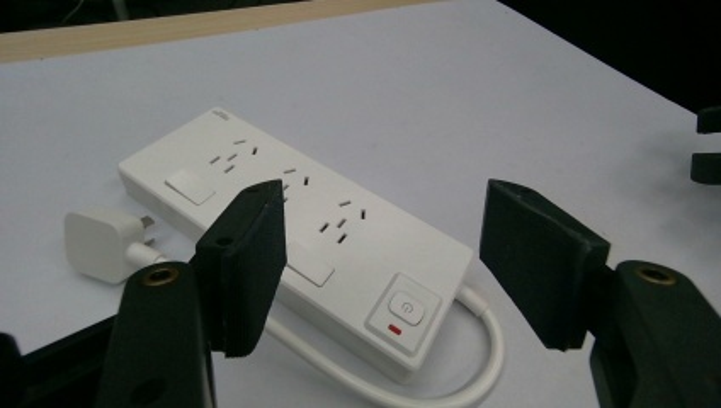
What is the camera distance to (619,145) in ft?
1.195

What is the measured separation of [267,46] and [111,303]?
0.292m

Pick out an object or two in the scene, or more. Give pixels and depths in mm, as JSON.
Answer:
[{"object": "power strip", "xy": [298, 247], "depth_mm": 206}, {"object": "small white plug", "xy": [104, 247], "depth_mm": 190}, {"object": "switch", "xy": [405, 306], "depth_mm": 190}]

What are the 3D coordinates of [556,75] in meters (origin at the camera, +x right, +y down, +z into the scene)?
(0.235, -0.155, 0.440)

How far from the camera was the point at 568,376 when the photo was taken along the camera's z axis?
0.205 metres

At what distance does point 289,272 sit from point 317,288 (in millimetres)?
17

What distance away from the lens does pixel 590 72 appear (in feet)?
1.518

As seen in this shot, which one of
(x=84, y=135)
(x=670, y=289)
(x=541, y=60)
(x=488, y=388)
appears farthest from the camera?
(x=541, y=60)

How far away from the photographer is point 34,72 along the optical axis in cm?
31.0

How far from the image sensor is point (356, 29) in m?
0.439

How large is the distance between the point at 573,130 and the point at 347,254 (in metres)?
0.290

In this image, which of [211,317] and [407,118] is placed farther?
[407,118]

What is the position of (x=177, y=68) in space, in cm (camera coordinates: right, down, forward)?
(-17.0, -12.6, 34.1)

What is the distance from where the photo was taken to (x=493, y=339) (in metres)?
0.206

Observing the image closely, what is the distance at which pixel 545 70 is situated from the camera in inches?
17.49

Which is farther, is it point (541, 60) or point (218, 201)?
point (541, 60)

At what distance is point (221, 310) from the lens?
7.7cm

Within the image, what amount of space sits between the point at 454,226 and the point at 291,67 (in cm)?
23.0
